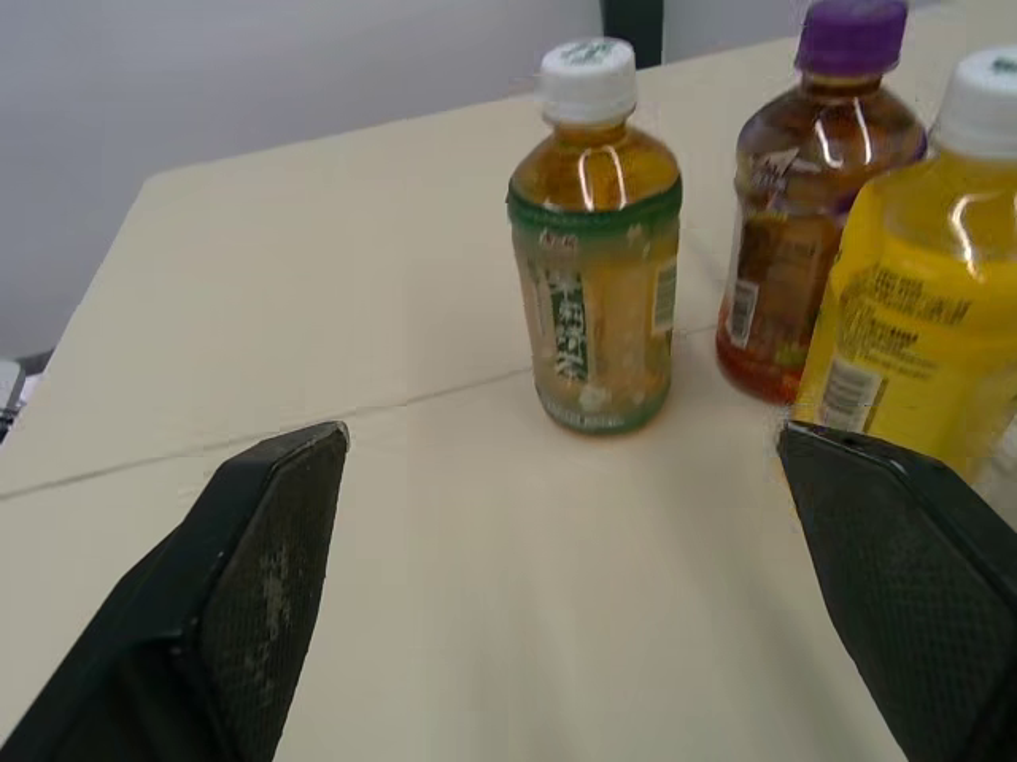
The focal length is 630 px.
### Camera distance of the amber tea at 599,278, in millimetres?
About 220 mm

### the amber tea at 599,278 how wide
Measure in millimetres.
About 60 mm

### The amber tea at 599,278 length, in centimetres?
About 15.3 cm

